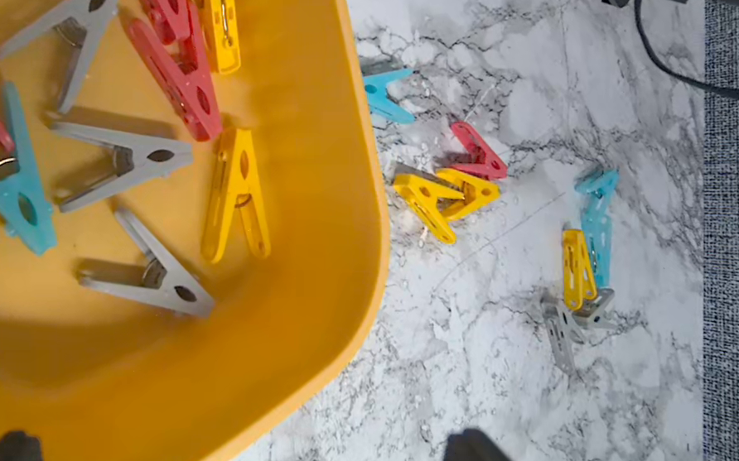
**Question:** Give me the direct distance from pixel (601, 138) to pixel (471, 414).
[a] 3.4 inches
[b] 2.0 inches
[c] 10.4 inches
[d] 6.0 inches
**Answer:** c

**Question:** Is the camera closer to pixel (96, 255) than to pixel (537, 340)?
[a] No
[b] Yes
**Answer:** b

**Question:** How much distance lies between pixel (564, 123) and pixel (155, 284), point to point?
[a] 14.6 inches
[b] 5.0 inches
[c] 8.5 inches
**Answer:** a

